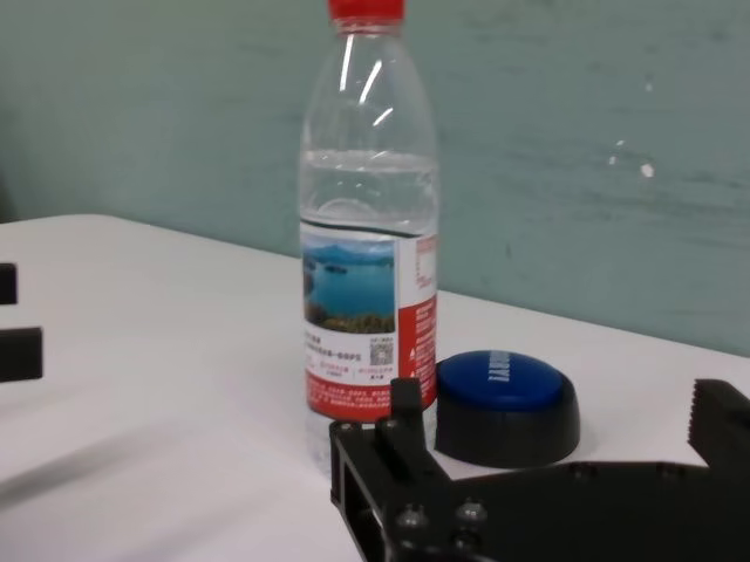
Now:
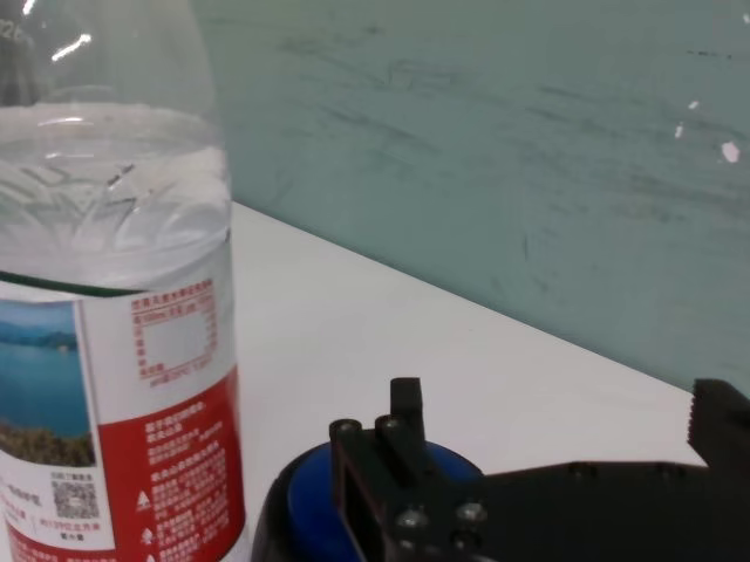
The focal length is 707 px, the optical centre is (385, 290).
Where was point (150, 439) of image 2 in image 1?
[417, 318]
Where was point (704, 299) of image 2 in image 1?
[639, 269]
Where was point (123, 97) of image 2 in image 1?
[410, 141]
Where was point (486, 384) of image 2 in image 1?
[505, 340]
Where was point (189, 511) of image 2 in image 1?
[426, 364]
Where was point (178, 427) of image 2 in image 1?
[426, 314]
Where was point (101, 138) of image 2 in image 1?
[404, 160]
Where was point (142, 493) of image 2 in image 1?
[412, 349]
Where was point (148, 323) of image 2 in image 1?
[421, 253]
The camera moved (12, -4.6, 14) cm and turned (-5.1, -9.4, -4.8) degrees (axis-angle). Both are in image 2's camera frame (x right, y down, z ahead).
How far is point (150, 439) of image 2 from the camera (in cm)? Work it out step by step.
Same point in image 1: (417, 318)
Lens distortion: small
Without the rotation = (417, 318) rotated by (5.1, 9.4, 4.8) degrees = (535, 262)
Shift in x = 535 - 150 = 385 px
Pixels from centre = 535 - 385 = 150 px
Depth = (focal length * move right - pixels from centre * move ahead) / shift = (707 * 12 - 150 * 14) / 385 = (8484 - 2100) / 385 = 6384 / 385 = 16.6 cm
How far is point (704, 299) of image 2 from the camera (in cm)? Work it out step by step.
Same point in image 1: (639, 269)
Lens distortion: small
Without the rotation = (639, 269) rotated by (5.1, 9.4, 4.8) degrees = (785, 230)
Shift in x = 785 - 704 = 81 px
Pixels from centre = 785 - 385 = 400 px
Depth = (focal length * move right - pixels from centre * move ahead) / shift = (707 * 12 - 400 * 14) / 81 = (8484 - 5600) / 81 = 2884 / 81 = 35.6 cm
